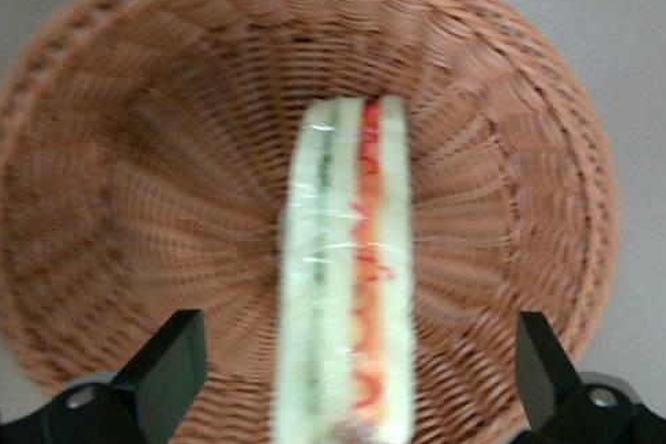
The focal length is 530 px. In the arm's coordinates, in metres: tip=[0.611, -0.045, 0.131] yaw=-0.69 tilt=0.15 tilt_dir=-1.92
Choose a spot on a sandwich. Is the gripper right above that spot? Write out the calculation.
Sandwich: pixel (350, 279)
Where the gripper would land: (366, 245)
Gap right in the picture ≈ -0.006 m
Gap up in the picture ≈ -0.010 m
Picture right, in the arm's axes = (cos(yaw), sin(yaw)) = (cos(-0.69), sin(-0.69)) = (0.771, -0.637)
Picture up, in the arm's axes = (-sin(yaw), cos(yaw)) = (0.637, 0.771)
Move = gap right * picture right + gap up * picture up = -0.006 * (0.771, -0.637) + (-0.010) * (0.637, 0.771) = (-0.011, -0.004) m
New position = tip + move = (0.611, -0.045) + (-0.011, -0.004) = (0.600, -0.049) m
Length of the move = sqrt((-0.011)^2 + (-0.004)^2) = 0.012 m
Lined up (within 0.02 m)? 0.012 < 0.02, so yes
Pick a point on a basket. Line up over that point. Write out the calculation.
Basket: pixel (127, 128)
Where the gripper would land: (366, 245)
Gap right in the picture ≈ -0.116 m
Gap up in the picture ≈ 0.032 m
Picture right, in the arm's axes = (cos(yaw), sin(yaw)) = (cos(-0.69), sin(-0.69)) = (0.771, -0.637)
Picture up, in the arm's axes = (-sin(yaw), cos(yaw)) = (0.637, 0.771)
Move = gap right * picture right + gap up * picture up = -0.116 * (0.771, -0.637) + 0.032 * (0.637, 0.771) = (-0.069, 0.099) m
New position = tip + move = (0.611, -0.045) + (-0.069, 0.099) = (0.542, 0.054) m
Length of the move = sqrt((-0.069)^2 + 0.099^2) = 0.121 m
Lined up before the move (within 0.02 m)? 0.121 >= 0.02, so no
